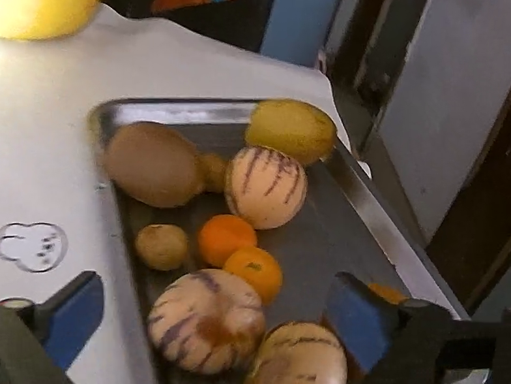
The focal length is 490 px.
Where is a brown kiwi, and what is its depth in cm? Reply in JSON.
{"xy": [151, 162], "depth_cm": 29.2}
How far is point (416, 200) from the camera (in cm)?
137.8
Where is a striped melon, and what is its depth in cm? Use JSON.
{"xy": [267, 185], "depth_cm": 29.0}
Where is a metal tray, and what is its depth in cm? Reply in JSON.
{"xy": [343, 227], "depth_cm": 33.2}
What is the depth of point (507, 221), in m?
0.815
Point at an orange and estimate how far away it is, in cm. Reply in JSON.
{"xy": [249, 262], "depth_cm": 24.8}
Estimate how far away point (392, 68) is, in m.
2.237
